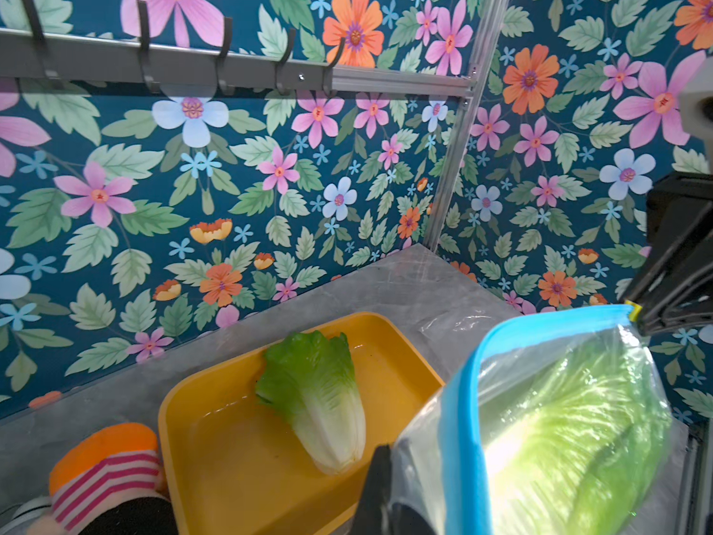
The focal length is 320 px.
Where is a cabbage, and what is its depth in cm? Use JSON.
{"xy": [305, 386], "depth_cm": 43.1}
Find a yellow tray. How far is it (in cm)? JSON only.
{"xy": [257, 505], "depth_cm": 39.4}
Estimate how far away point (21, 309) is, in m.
0.38
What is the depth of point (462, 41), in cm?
65.2
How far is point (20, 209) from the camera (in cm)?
34.5
